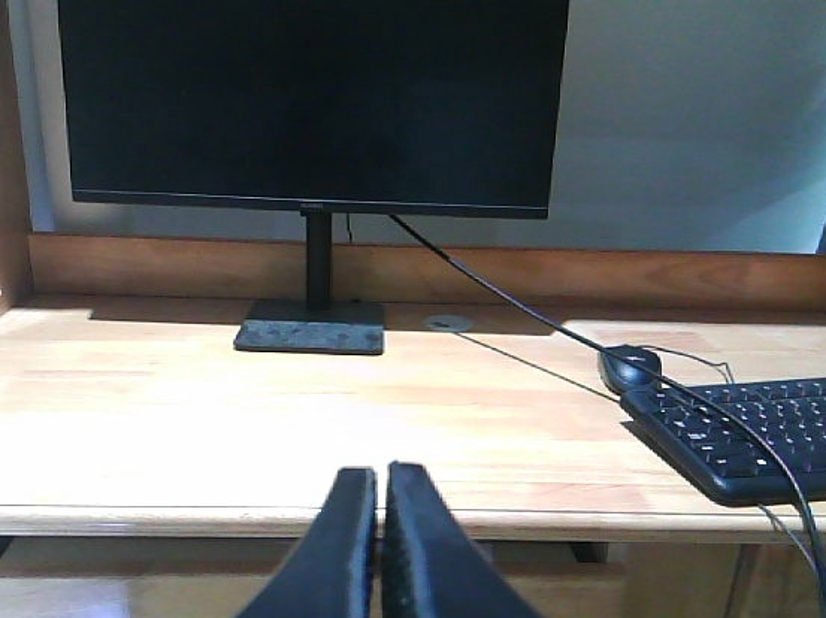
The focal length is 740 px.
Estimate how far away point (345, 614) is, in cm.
7.5
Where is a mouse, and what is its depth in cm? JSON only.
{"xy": [632, 364], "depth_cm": 78.7}
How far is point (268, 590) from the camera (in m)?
0.081
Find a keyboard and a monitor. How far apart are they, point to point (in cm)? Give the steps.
Keyboard: at (769, 433), depth ≈ 65.1 cm
Monitor: at (312, 105), depth ≈ 81.4 cm
Gap across the image ≈ 53.4 cm
Depth gap = 81.4 - 65.1 = 16.3 cm
Straight-line distance = √(gap across the image² + depth gap²) = √(53.4² + 16.3²) = 55.8 cm
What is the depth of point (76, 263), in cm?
100.8
